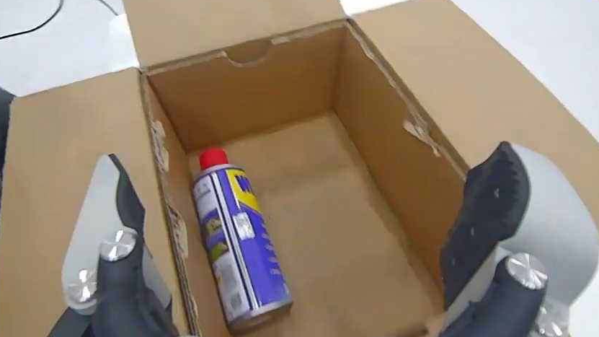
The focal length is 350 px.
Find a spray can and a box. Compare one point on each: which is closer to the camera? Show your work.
Spray can: at (239, 248), depth ≈ 33.1 cm
Box: at (355, 127), depth ≈ 45.7 cm
Compare the depths: 33.1 < 45.7
Closer: spray can
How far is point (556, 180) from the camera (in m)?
0.08
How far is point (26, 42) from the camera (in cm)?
137.8
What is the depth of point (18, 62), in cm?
131.7
